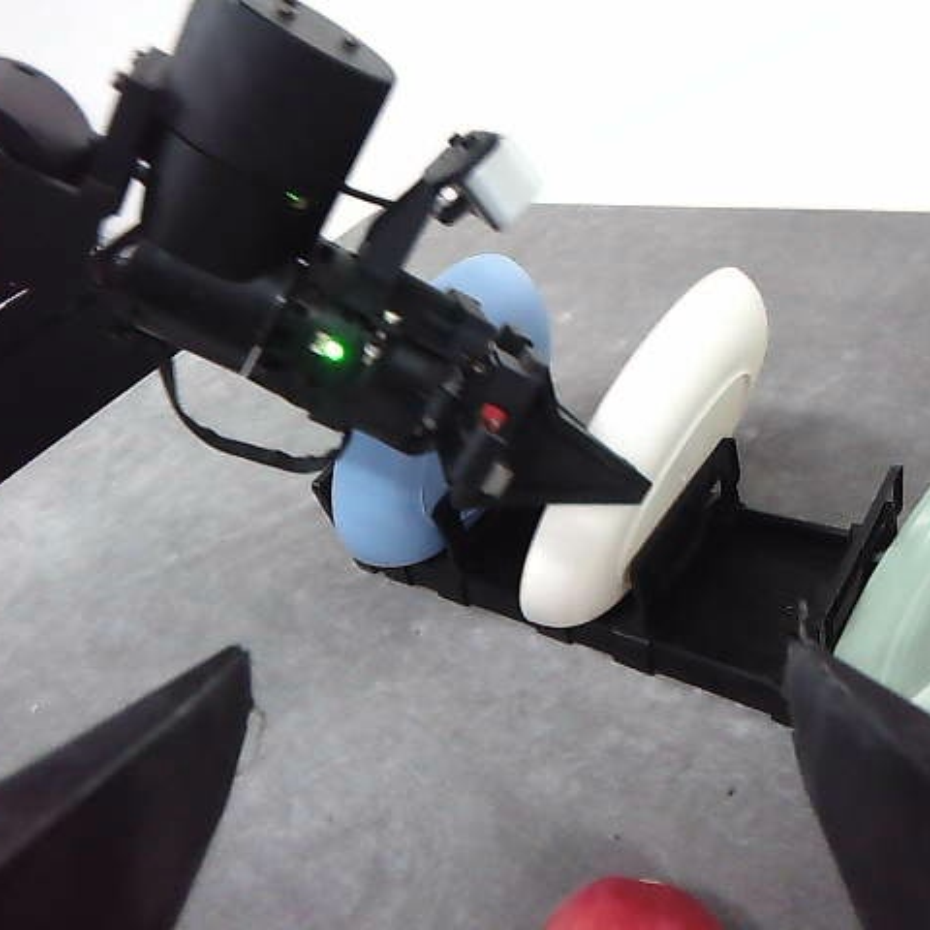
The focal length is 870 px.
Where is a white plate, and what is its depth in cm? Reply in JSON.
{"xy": [679, 396], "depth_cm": 36.8}
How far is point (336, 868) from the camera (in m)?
0.429
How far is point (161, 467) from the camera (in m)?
0.780
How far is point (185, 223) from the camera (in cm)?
30.2
